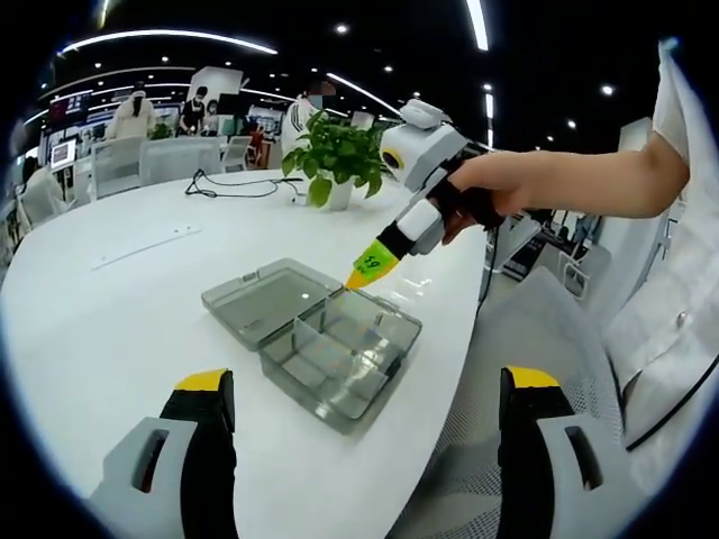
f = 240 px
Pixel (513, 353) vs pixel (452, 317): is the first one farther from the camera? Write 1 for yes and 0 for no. 0
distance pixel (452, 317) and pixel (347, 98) ~5736 millimeters
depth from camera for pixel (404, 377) ~256 millimeters
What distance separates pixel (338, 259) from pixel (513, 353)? ~350 millimeters
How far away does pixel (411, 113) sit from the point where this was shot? ~179 millimeters
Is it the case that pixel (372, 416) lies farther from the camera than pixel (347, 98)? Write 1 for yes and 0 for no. 0
